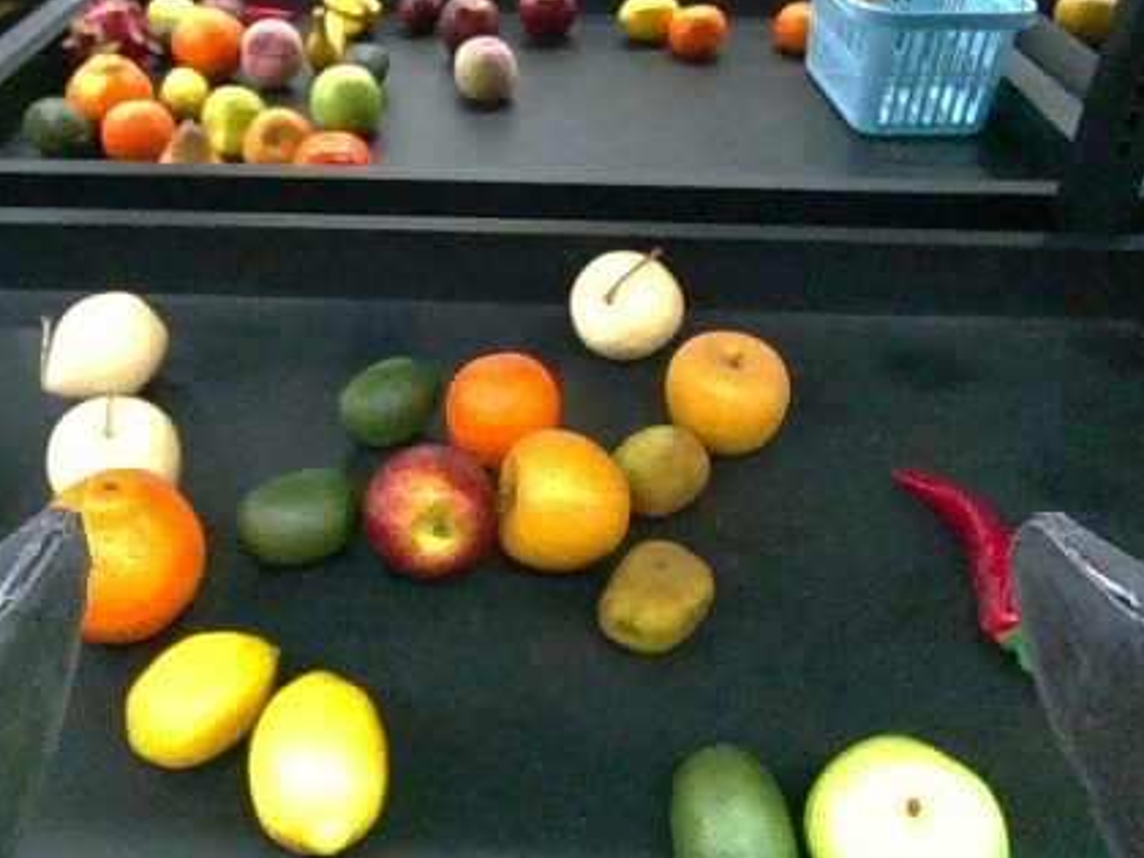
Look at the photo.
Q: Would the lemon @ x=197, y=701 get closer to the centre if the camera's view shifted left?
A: yes
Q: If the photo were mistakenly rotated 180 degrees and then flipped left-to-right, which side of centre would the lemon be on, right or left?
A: left
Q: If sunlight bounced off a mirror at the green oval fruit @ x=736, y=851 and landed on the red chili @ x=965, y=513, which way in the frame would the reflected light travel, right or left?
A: right
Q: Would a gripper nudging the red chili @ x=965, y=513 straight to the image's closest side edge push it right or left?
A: right
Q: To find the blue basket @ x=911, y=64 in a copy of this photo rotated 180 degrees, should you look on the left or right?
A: left
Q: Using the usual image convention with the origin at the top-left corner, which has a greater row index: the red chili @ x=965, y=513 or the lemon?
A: the lemon
